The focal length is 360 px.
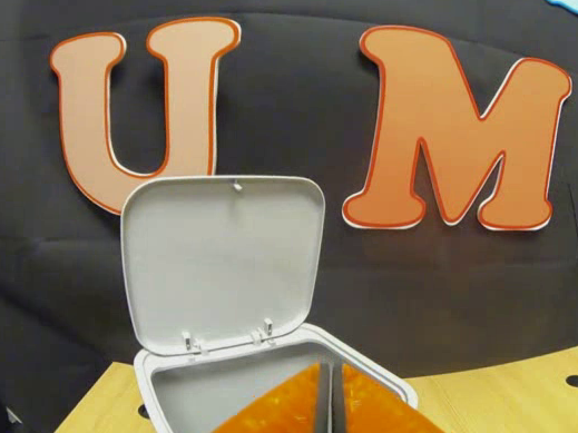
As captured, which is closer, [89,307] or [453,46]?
[453,46]

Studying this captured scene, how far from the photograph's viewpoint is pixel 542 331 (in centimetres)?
61.3

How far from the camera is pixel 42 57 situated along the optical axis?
0.414 metres

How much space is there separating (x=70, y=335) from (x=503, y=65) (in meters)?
0.958

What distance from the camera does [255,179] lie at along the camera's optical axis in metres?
0.317

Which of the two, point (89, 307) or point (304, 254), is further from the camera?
point (89, 307)

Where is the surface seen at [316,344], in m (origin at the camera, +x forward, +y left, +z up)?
(0.392, -0.030, -0.169)

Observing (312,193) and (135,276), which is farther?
(312,193)

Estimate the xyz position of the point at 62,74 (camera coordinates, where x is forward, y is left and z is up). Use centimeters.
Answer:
(42.2, 34.9, 23.7)

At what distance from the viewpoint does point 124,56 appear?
41.8cm

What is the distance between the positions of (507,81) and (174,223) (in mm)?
495

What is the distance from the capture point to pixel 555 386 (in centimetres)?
53.5

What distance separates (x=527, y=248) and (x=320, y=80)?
1.552 ft

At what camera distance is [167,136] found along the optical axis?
0.444 meters

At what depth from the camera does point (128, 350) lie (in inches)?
25.39

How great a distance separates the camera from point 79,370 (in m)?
0.628

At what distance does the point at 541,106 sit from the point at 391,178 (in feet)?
0.946

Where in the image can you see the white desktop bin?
(165, 402)
